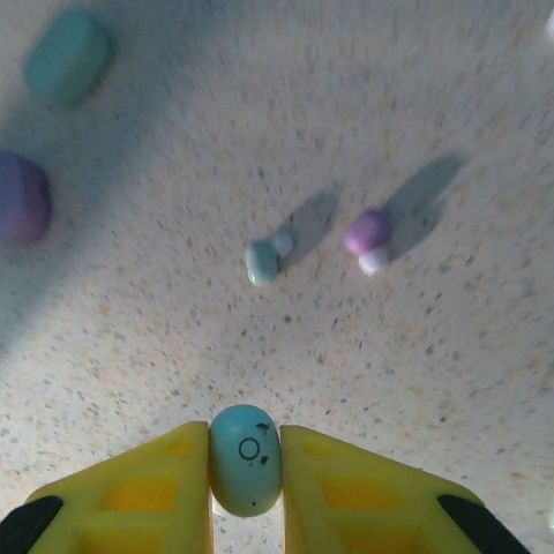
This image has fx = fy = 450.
1. Say how far the held earbud at (x=245, y=450) is from the lilac earbud at (x=368, y=237). (in centimeters) A rough figure will do.
About 13 centimeters.
2. the closed teal case at (x=68, y=54) how wide
(in centimeters) A rough figure will do.
About 4 centimeters.
3. What distance is there between the lilac case at (x=13, y=196) and the loose blue earbud at (x=262, y=260)? (in centimeters) A rough figure will do.
About 16 centimeters.
4. Give me the range from the camera to the held earbud at (x=245, y=450). (in centimeters) A rough figure will do.
About 8 centimeters.
5. Tell me how far into the scene the closed teal case at (x=68, y=54) sits, measured from the camera. (in centimeters) A rough figure will do.
About 26 centimeters.
